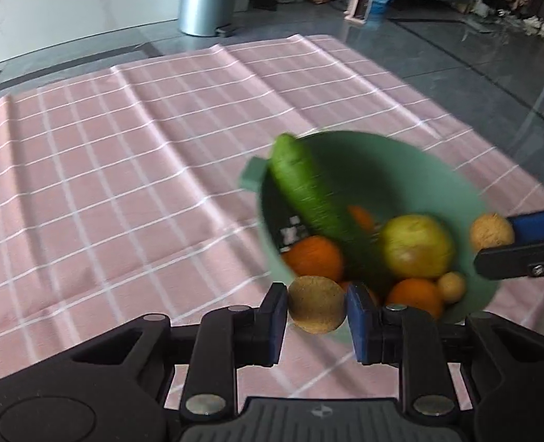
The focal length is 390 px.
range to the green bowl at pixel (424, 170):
33.3 cm.
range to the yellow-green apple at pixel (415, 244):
28.7 cm.
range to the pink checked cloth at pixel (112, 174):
36.0 cm.
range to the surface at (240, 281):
30.6 cm.
